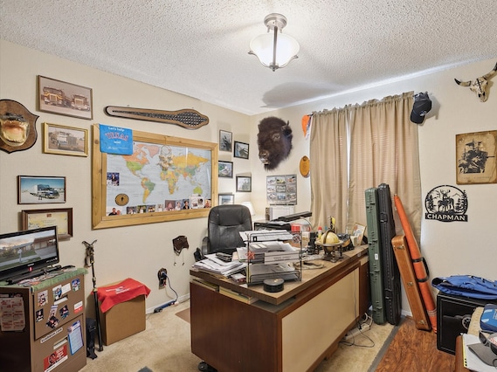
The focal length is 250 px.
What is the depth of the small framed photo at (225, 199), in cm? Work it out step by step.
Edge pixels: (218, 199), (234, 199)
Physical size ~ 24.1 cm
Size in the image = 234 - 218 = 16 px
Distance from the camera = focal length * physical size / size in the image = 250 * 24.1 / 16 = 376.6 cm
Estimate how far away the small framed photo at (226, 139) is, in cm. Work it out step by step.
Edge pixels: (225, 130), (225, 151)
Physical size ~ 31.0 cm
Size in the image = 151 - 130 = 21 px
Distance from the camera = focal length * physical size / size in the image = 250 * 31.0 / 21 = 369.0 cm
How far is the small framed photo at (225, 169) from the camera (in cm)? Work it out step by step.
Edge pixels: (225, 161), (225, 177)
Physical size ~ 24.9 cm
Size in the image = 177 - 161 = 16 px
Distance from the camera = focal length * physical size / size in the image = 250 * 24.9 / 16 = 389.1 cm
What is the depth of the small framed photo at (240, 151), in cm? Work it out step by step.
Edge pixels: (240, 141), (240, 158)
Physical size ~ 26.6 cm
Size in the image = 158 - 141 = 17 px
Distance from the camera = focal length * physical size / size in the image = 250 * 26.6 / 17 = 391.2 cm
